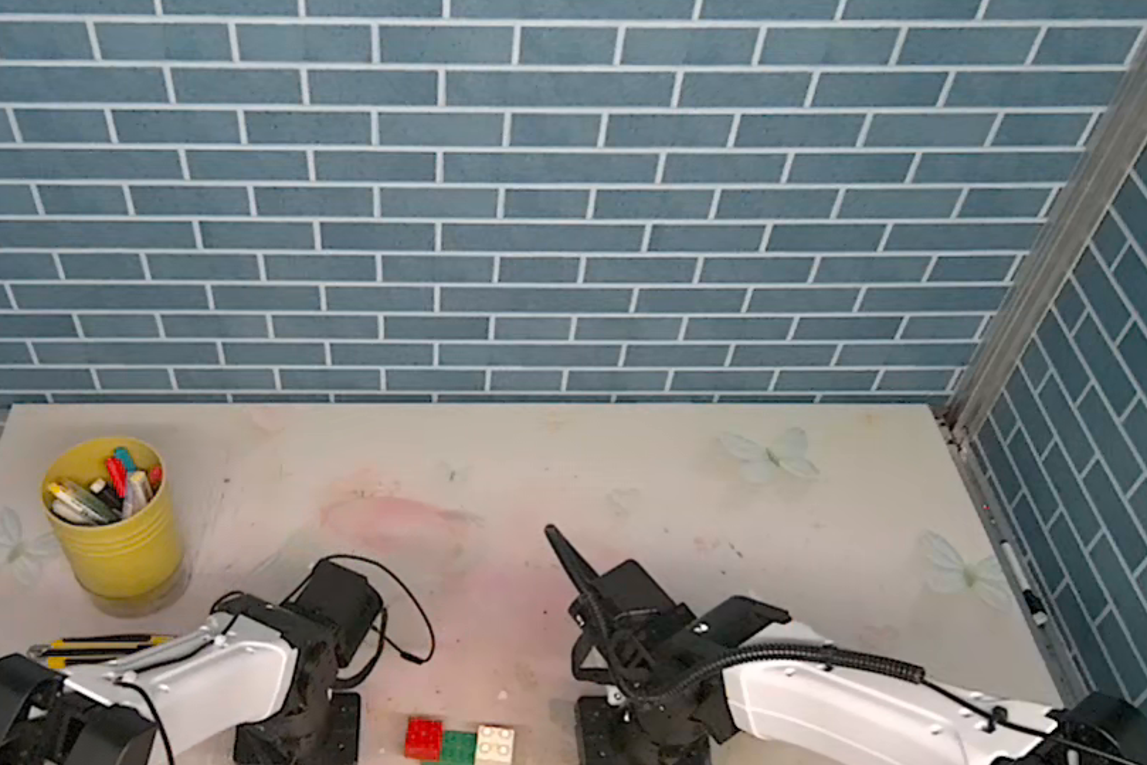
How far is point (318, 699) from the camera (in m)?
0.747
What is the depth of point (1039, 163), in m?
1.023
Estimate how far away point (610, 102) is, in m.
0.968
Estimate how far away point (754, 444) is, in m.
1.216
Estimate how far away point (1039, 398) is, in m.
1.142
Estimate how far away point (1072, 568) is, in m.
1.085
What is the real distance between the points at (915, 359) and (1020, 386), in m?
0.114
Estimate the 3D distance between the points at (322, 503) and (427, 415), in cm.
18.0
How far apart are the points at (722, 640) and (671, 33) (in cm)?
56.3
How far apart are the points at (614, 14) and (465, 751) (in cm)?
65.8
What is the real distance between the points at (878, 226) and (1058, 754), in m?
0.723
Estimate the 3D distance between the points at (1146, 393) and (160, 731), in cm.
94.7
